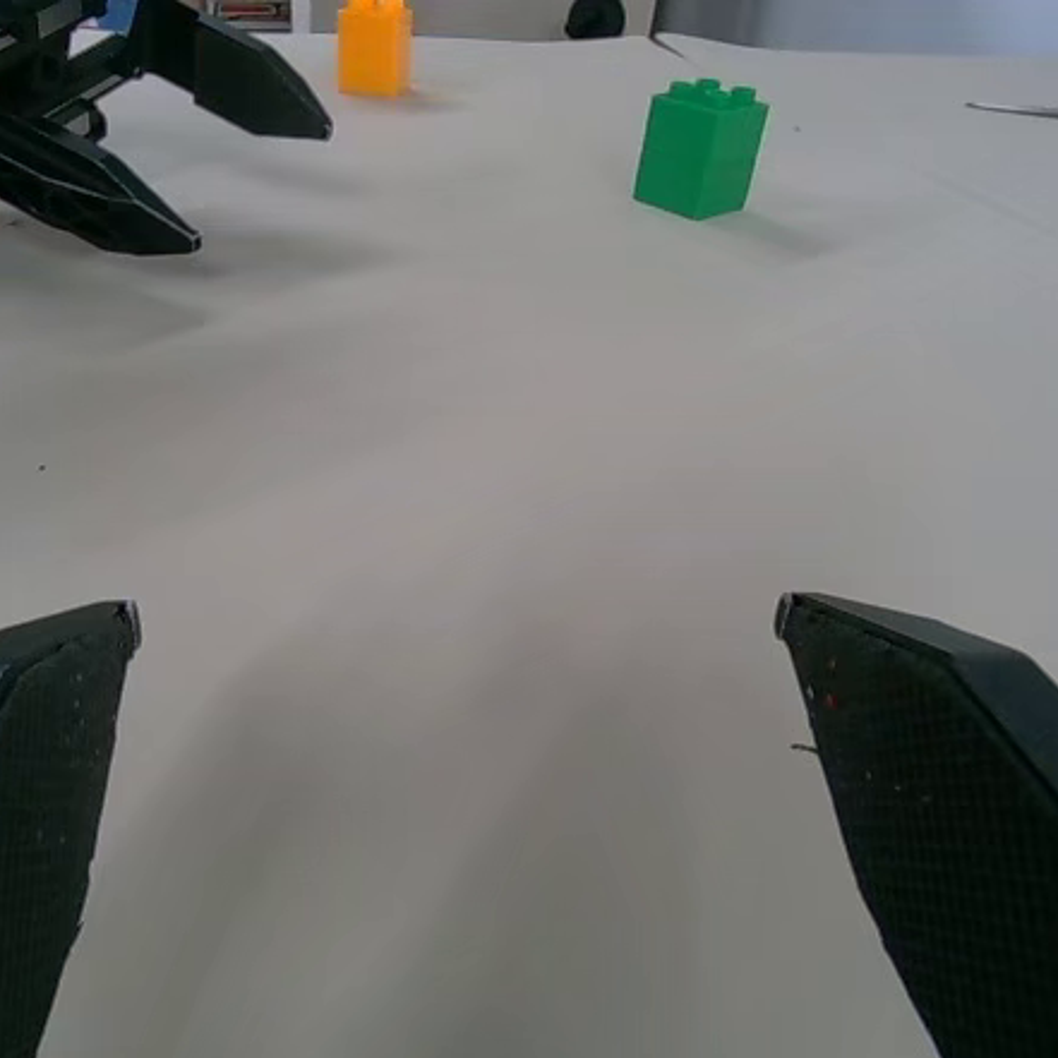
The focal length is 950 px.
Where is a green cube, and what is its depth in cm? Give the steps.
Location: (701, 149)
Edges: (684, 217), (715, 79)
Span in the image = √((715 − 684)² + (217 − 79)²) = 141 px
Real span ≈ 5.0 cm
Distance from the camera = focal length × real span / span in the image = 950 × 5.0 / 141 = 33.7 cm
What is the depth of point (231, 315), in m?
0.25
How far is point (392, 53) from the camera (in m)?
0.48
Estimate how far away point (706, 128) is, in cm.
33.3
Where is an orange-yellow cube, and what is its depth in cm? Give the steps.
Location: (373, 41)
Edges: (334, 50), (411, 50)
Span in the image = 411 − 334 = 77 px
Real span ≈ 4.0 cm
Distance from the camera = focal length × real span / span in the image = 950 × 4.0 / 77 = 49.4 cm
